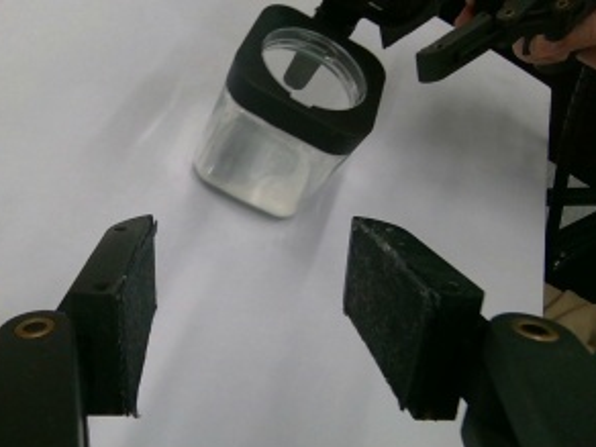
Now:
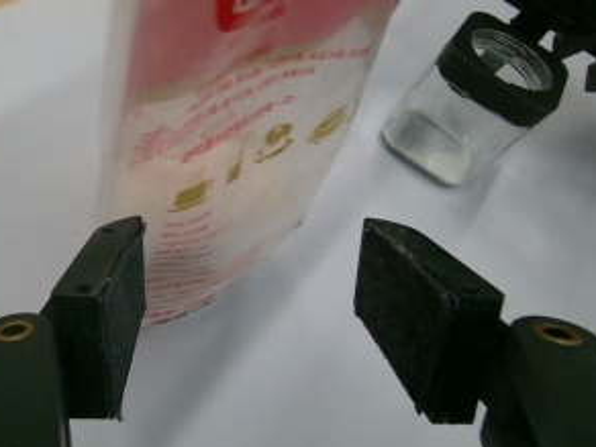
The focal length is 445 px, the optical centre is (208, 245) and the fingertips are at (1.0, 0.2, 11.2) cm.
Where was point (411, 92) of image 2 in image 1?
[215, 116]
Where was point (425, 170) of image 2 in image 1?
[250, 204]
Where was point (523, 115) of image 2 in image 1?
[335, 143]
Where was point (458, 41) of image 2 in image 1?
[245, 61]
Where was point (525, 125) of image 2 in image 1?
[341, 153]
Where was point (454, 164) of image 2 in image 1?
[285, 190]
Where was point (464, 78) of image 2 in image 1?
[262, 107]
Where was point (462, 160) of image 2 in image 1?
[295, 182]
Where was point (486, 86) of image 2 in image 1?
[288, 114]
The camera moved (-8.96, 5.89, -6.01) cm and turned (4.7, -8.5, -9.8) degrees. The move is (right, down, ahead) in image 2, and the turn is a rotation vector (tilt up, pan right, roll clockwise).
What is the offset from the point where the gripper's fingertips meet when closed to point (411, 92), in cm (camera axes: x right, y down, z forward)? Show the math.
Match in image 1: (215, 116)
Lens distortion: small
Corrected for the turn = (215, 116) rotated by (-4.7, 8.5, 9.8) degrees = (299, 161)
Shift in x = 299 - 411 = -112 px
Pixels from centre = 299 - 208 = 91 px
Depth = (focal length * move right - pixels from centre * move ahead) / shift = (445 * (-8.96) - 91 * (-6.01)) / (-112) = (-3987.2 - (-546.91)) / (-112) = -3440.29 / (-112) = 30.7 cm
Right of the camera = (x - centre x) * depth / focal length = (411 - 208) * 30.7 / 445 = 14.0 cm
Down from the camera = (y - centre y) * depth / focal length = (92 - 245) * 30.7 / 445 = -10.6 cm
Offset = (right, down, depth) - fingertips = (14.0, -10.6, 30.7) - (1.0, 0.2, 11.2) = (13.0, -10.8, 19.5) cm
Between the fingers? no
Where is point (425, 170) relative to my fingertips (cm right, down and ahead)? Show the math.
Match in image 1: (250, 204)
Lens distortion: small
Corrected for the turn = (250, 204) rotated by (-4.7, 8.5, 9.8) degrees = (321, 254)
Shift in x = 321 - 425 = -104 px
Pixels from centre = 321 - 208 = 113 px
Depth = (focal length * move right - pixels from centre * move ahead) / shift = (445 * (-8.96) - 113 * (-6.01)) / (-104) = (-3987.2 - (-679.13)) / (-104) = -3308.07 / (-104) = 31.8 cm
Right of the camera ≈ 15.7 cm
Down from the camera ≈ -5.4 cm
Offset = (right, down, depth) - fingertips = (15.7, -5.4, 31.8) - (1.0, 0.2, 11.2) = (14.7, -5.6, 20.6) cm
Between the fingers? no
